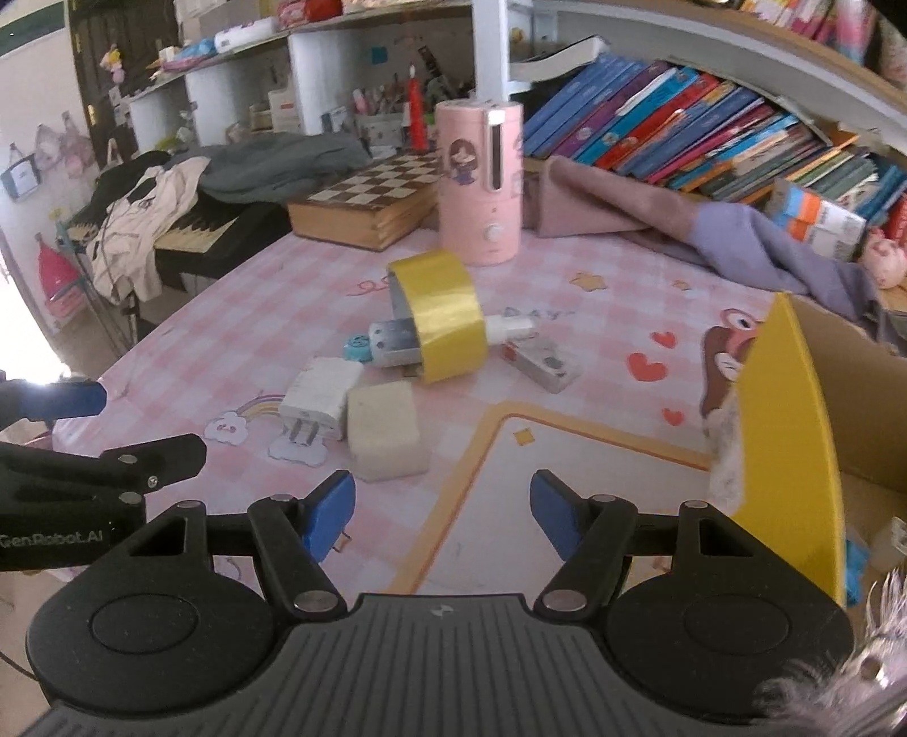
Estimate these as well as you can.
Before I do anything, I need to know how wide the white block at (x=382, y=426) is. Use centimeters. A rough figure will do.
Looks like 4 cm.
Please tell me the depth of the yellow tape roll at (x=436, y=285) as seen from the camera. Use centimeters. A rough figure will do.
That's 26 cm.
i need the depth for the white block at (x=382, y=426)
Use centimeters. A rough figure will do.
It's roughly 25 cm from the lens.
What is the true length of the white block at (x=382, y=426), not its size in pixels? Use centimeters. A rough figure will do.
About 6 cm, I think.
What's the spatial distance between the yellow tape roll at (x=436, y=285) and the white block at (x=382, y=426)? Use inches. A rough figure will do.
Around 4 in.
